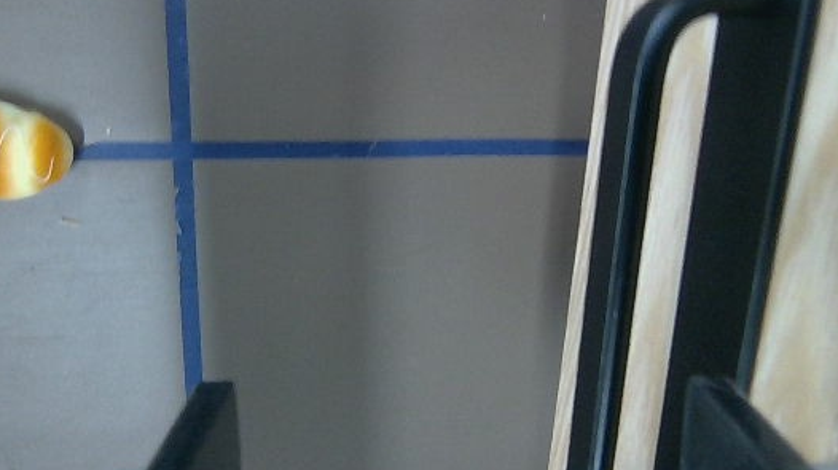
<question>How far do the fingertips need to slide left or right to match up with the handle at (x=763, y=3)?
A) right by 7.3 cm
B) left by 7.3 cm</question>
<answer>A</answer>
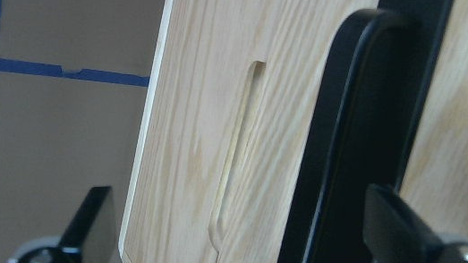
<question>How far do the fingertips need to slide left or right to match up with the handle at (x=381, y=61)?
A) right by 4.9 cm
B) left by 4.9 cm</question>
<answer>A</answer>
